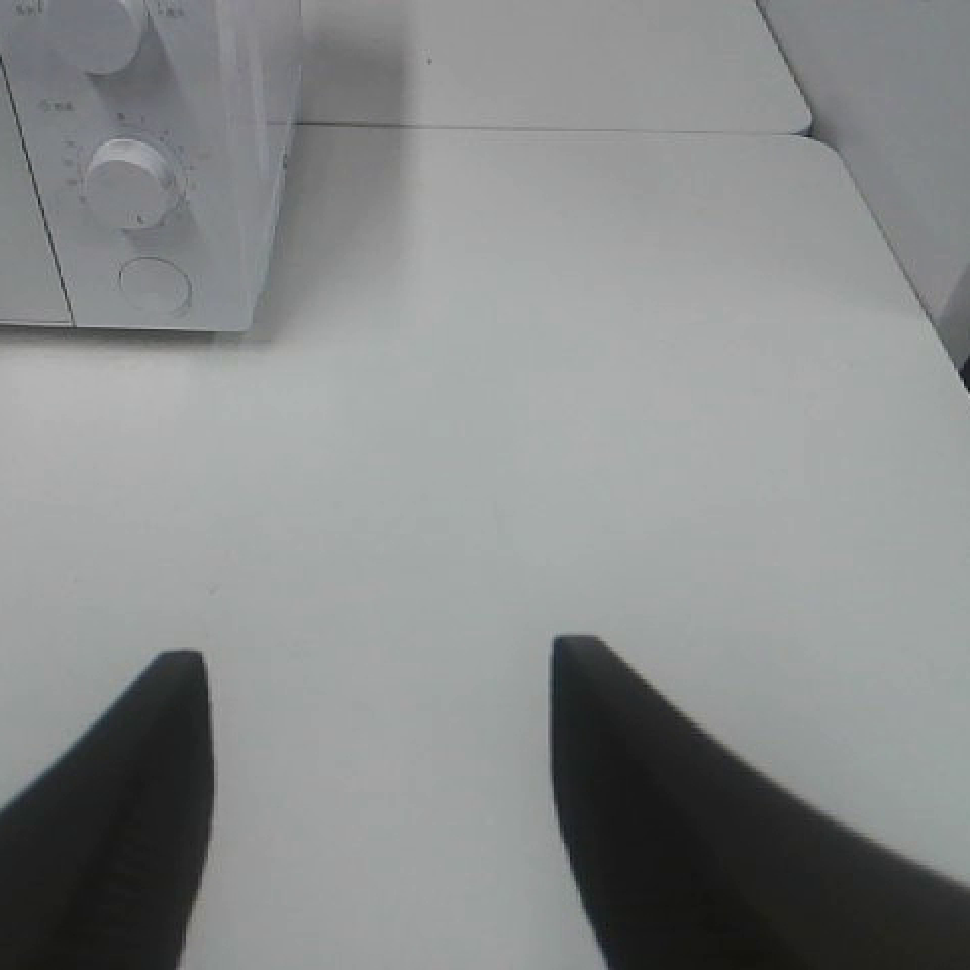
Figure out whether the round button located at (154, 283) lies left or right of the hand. Left
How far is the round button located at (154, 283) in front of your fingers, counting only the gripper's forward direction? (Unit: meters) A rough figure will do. 0.40 meters
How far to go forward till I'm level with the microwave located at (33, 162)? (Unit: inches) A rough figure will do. 14 inches
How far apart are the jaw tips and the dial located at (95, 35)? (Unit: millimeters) 349 millimeters
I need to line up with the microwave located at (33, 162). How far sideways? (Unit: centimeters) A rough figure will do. Left by 14 centimeters
